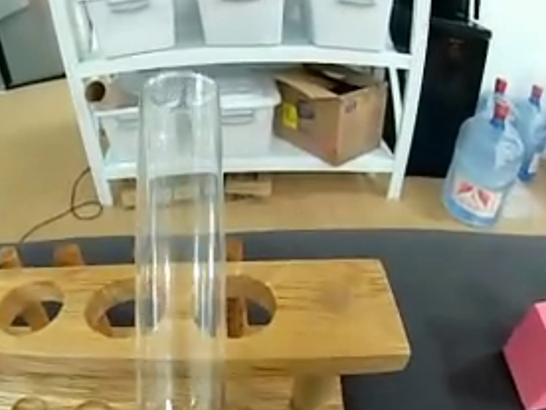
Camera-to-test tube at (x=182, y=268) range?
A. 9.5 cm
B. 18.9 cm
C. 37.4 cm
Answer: A.
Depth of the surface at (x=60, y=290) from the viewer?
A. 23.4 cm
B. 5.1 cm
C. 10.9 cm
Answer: C.
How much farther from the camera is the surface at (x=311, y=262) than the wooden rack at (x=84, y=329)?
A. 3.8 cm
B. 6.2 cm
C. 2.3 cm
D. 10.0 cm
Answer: C.
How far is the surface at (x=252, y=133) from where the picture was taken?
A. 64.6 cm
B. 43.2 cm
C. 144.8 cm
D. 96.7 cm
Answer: C.
